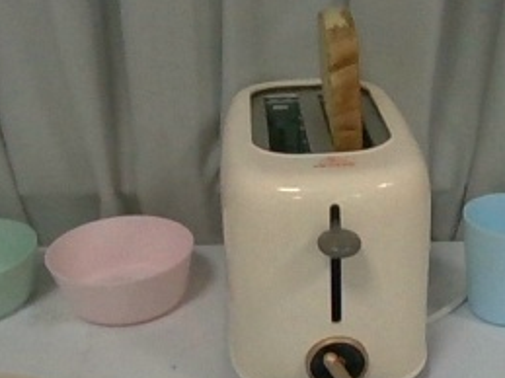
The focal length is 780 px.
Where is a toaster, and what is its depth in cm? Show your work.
Pixel: (324, 226)
Endpoints: (224, 238), (427, 231)
Size in the image = sqrt((427 - 224)^2 + (238 - 231)^2) = 203 px
Physical size: about 12.4 cm
Depth = focal length * physical size / size in the image = 780 * 12.4 / 203 = 47.6 cm
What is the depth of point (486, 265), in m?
0.583
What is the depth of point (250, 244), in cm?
46.6
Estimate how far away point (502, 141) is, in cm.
65.2
